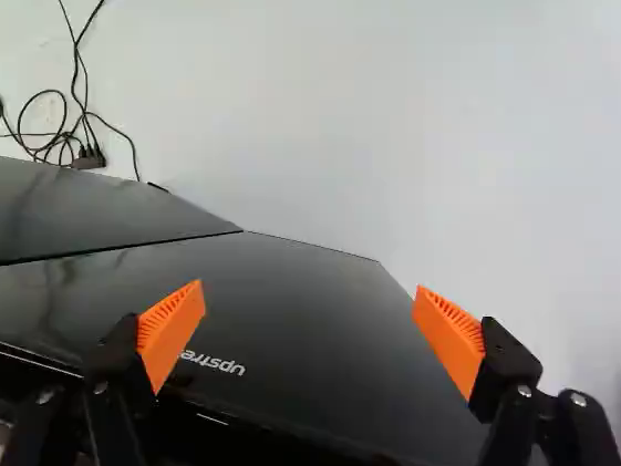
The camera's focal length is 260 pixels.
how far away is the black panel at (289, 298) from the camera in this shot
31cm
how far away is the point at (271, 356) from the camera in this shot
18cm
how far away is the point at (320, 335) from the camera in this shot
23cm
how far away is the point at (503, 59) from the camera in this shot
82cm
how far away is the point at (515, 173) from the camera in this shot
83cm
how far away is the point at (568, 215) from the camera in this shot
82cm
